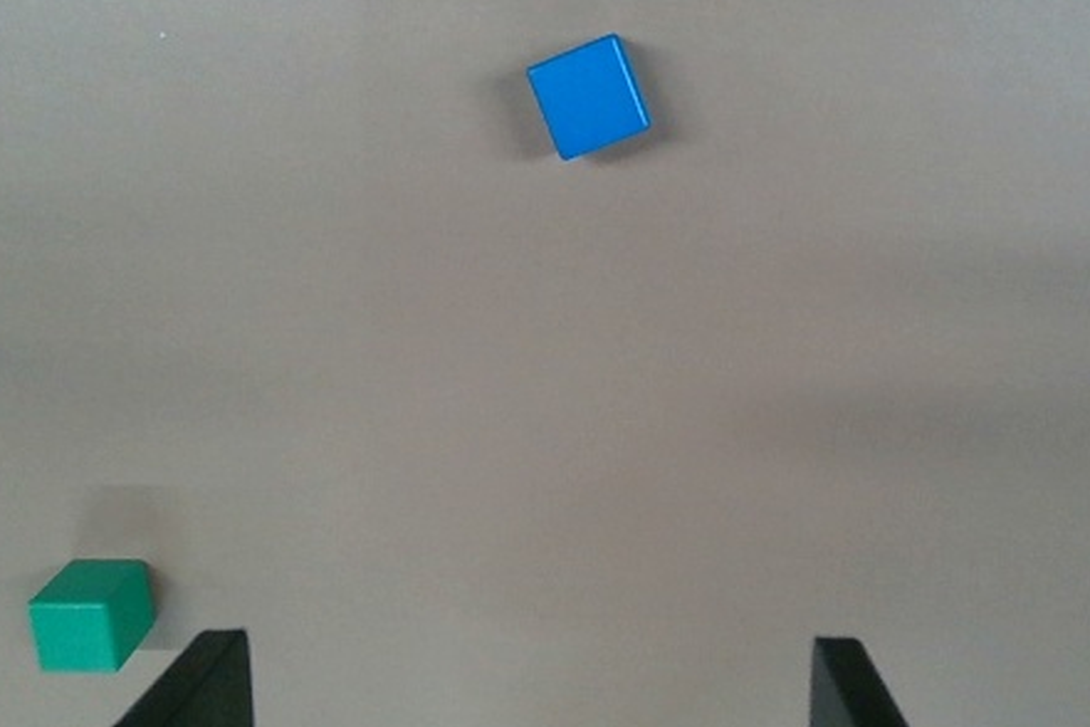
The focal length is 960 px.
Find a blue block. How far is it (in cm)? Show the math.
Position in the image: (589, 97)
Endpoints: (570, 50), (608, 144)
Span in the image = √((608 - 570)² + (144 - 50)²) = 101 px
True span ≈ 5.0 cm
Distance from the camera = focal length · true span / span in the image = 960 · 5.0 / 101 = 47.5 cm
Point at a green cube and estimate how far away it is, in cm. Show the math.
Position in the image: (90, 616)
Endpoints: (91, 560), (91, 671)
Span in the image = 671 - 560 = 111 px
True span ≈ 6.7 cm
Distance from the camera = focal length · true span / span in the image = 960 · 6.7 / 111 = 57.9 cm
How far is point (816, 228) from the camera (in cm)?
54.5
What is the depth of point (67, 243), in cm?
55.2
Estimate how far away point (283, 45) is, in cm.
52.0
